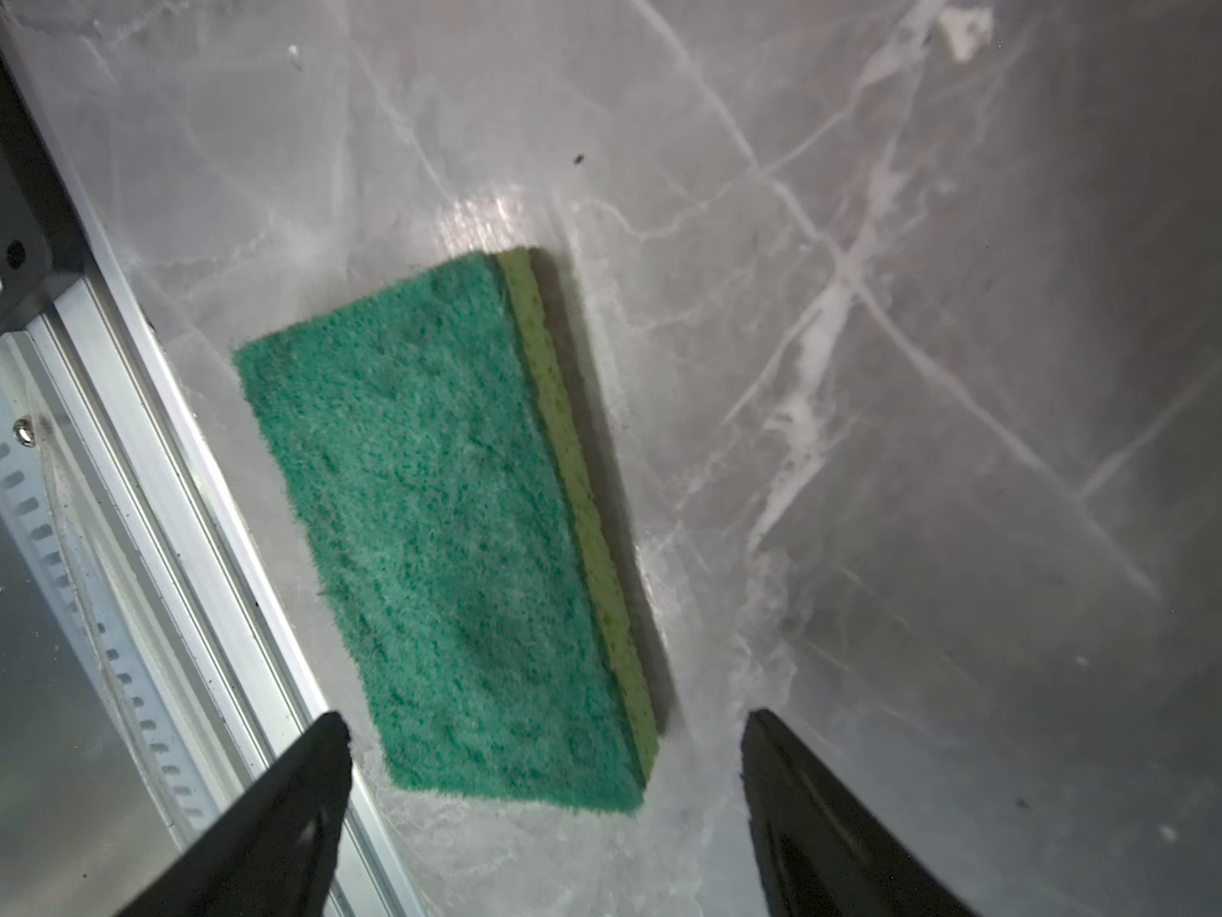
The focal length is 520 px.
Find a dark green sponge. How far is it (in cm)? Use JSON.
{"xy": [406, 396], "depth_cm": 10.4}
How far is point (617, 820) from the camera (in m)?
0.142
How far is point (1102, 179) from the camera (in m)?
0.075
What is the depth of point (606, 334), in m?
0.107
